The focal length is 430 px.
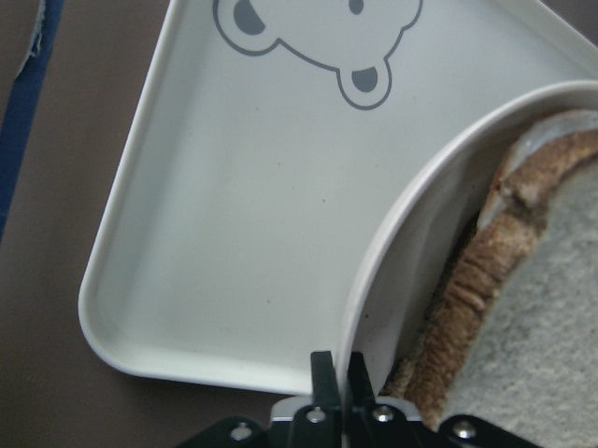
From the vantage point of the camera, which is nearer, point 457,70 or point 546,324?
point 546,324

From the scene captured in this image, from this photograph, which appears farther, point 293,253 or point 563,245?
point 293,253

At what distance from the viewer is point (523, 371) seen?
0.554 ft

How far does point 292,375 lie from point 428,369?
0.09 m

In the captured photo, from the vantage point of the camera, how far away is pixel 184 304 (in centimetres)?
20.7

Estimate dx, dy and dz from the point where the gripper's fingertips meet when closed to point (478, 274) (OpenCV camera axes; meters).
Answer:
(0.053, -0.039, 0.000)

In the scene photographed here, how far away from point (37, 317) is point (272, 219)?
113 mm

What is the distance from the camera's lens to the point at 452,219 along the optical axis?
0.17 meters

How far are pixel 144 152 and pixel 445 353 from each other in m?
0.15

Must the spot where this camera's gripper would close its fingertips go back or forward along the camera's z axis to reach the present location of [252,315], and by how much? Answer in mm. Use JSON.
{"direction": "forward", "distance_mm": 63}

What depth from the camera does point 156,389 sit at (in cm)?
20.7

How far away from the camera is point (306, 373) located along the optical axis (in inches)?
9.42

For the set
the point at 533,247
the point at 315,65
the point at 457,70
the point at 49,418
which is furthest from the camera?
the point at 457,70

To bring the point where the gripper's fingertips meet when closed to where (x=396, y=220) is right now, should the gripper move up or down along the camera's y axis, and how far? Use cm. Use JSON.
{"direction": "up", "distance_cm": 5.9}

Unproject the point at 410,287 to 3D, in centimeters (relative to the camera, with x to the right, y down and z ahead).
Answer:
(4.4, 2.5, 17.5)

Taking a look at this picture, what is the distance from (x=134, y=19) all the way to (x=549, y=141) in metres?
0.17

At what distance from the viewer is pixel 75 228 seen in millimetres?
186

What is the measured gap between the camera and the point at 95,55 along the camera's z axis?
0.18m

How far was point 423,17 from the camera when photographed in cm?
25.1

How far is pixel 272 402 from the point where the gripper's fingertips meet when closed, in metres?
0.09

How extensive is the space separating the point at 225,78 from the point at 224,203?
5.9 cm

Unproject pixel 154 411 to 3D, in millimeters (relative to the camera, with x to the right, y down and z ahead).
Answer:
(-70, 89, 208)

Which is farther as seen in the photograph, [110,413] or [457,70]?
[457,70]

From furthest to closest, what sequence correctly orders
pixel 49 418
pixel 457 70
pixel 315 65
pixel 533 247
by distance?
pixel 457 70
pixel 315 65
pixel 49 418
pixel 533 247

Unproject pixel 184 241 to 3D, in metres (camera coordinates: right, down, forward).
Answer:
(-0.055, 0.007, 0.205)

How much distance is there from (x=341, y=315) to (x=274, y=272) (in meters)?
0.05

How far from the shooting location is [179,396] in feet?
0.70
